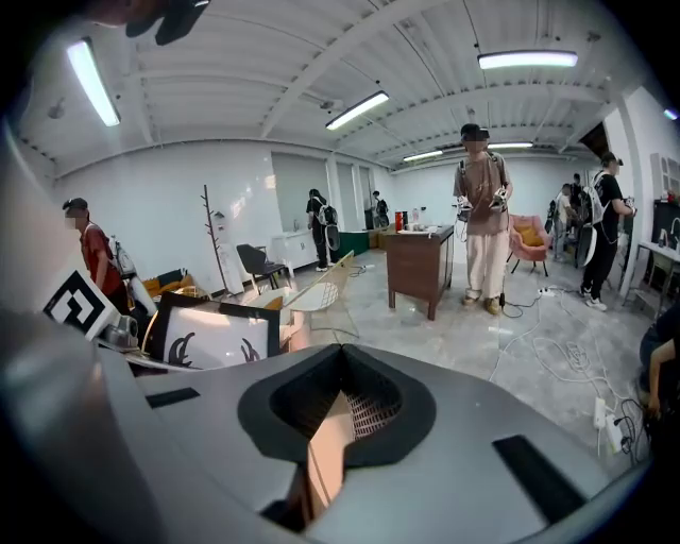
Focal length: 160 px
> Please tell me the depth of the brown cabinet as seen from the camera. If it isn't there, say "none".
About 1.2m.
